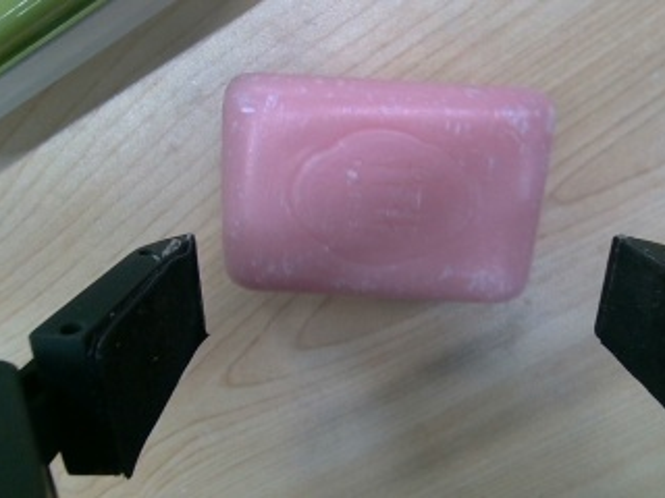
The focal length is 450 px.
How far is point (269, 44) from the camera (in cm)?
12.2
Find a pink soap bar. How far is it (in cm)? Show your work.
Pixel: (385, 173)
Edge pixels: (222, 179), (542, 198)
Size in the image = √((542 − 222)² + (198 − 179)²) = 321 px
Physical size ≈ 7.4 cm
Distance = focal length × physical size / size in the image = 450 × 7.4 / 321 = 10.4 cm
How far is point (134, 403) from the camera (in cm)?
7.1
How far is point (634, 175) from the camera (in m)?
0.13
